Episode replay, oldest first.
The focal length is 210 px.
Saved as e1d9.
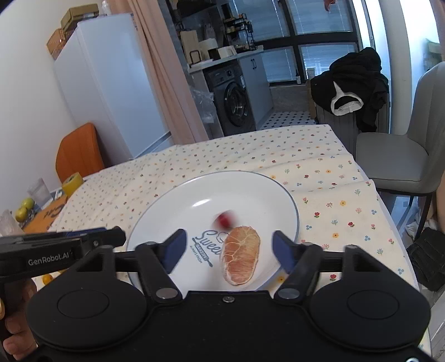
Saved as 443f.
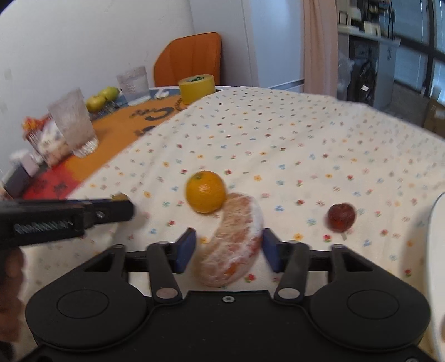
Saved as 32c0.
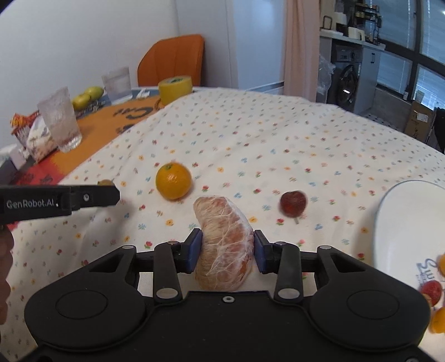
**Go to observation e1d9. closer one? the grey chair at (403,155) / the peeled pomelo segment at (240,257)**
The peeled pomelo segment sits closer.

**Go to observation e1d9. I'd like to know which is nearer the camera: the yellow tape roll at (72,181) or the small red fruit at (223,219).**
That's the small red fruit.

